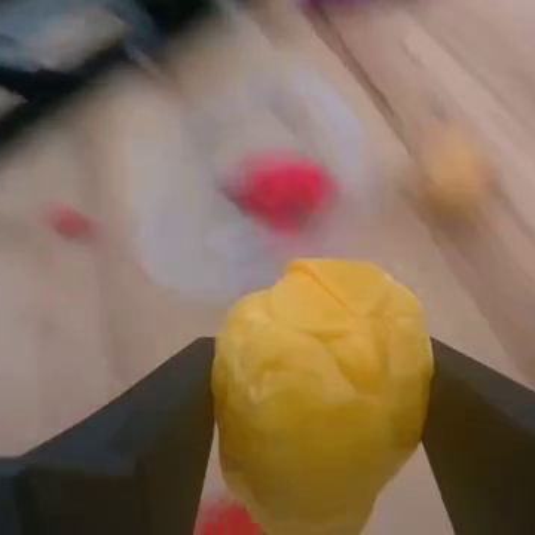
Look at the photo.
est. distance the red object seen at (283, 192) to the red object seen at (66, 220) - 23cm
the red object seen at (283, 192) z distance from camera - 33cm
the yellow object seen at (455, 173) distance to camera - 30cm
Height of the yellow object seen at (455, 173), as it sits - 3cm
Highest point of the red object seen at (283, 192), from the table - 5cm
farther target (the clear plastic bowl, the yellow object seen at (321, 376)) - The clear plastic bowl
